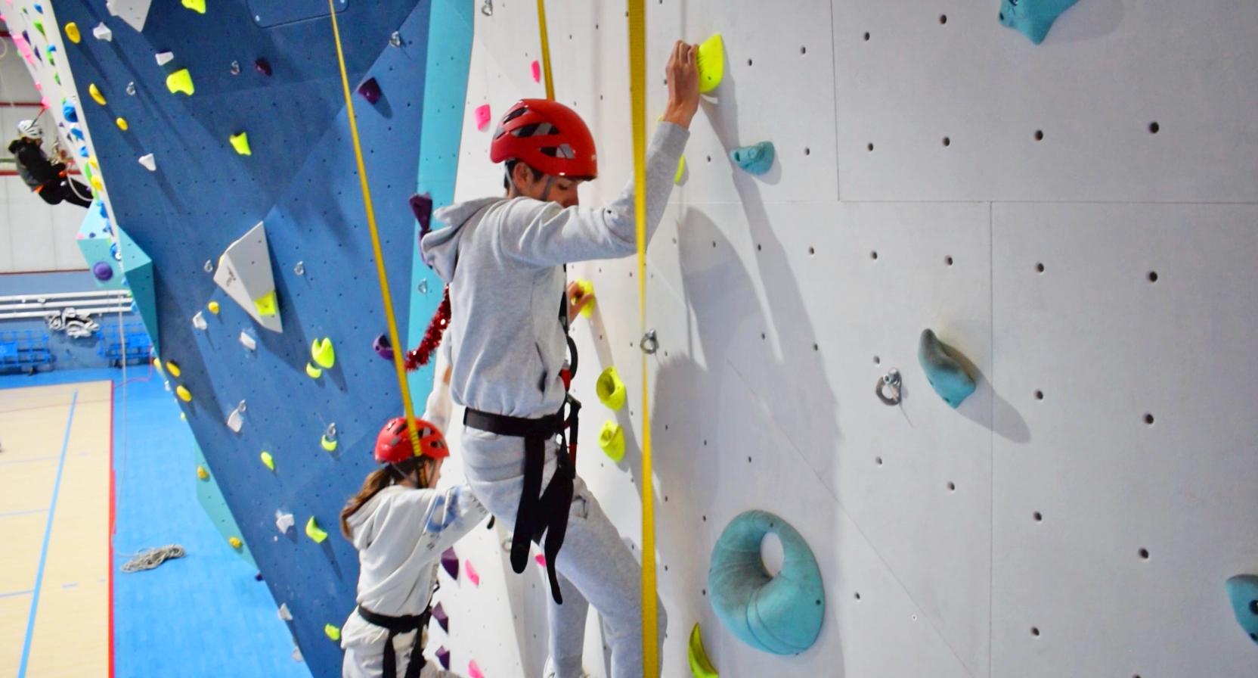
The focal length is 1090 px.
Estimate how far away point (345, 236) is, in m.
4.72
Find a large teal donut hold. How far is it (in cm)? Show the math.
Pixel: (763, 592)
Edges: (735, 518), (797, 653)
Size in the image = √((797 − 735)² + (653 − 518)²) = 149 px
Real size ≈ 33.9 cm
Depth = focal length × real size ÷ size in the image = 1090 × 33.9 ÷ 149 = 248.0 cm
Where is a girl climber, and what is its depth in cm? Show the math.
Pixel: (401, 553)
Edges: (382, 677), (422, 420)
Size in the image = √((422 − 382)² + (677 − 420)²) = 260 px
Real size ≈ 86.4 cm
Depth = focal length × real size ÷ size in the image = 1090 × 86.4 ÷ 260 = 362.2 cm
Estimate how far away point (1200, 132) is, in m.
1.69
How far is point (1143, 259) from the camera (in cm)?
177.3
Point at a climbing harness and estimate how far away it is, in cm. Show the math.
Pixel: (564, 479)
Edges: (551, 595), (564, 295)
Size in the image = √((564 − 551)² + (595 − 295)²) = 300 px
Real size ≈ 78.2 cm
Depth = focal length × real size ÷ size in the image = 1090 × 78.2 ÷ 300 = 284.1 cm
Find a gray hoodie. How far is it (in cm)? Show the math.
Pixel: (528, 281)
Edges: (450, 390), (662, 122)
Size in the image = √((662 − 450)² + (390 − 122)²) = 342 px
Real size ≈ 85.5 cm
Depth = focal length × real size ÷ size in the image = 1090 × 85.5 ÷ 342 = 272.5 cm
